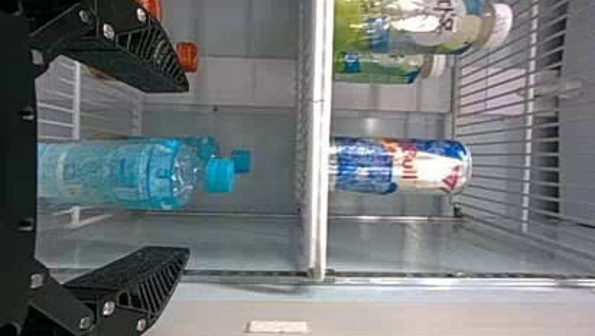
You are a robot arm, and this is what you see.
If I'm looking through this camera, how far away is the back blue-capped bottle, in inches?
16.0 inches

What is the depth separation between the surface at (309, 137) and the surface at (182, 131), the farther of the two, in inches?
12.8 inches

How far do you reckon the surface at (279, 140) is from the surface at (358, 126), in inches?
5.8 inches

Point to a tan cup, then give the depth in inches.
tan cup not visible

